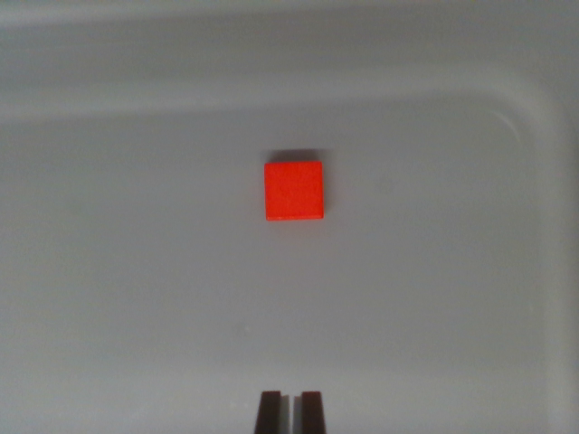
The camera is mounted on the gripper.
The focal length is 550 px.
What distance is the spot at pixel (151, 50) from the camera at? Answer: 17.1 inches
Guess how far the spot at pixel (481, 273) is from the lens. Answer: 17.6 inches
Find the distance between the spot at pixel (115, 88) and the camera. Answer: 17.1 inches
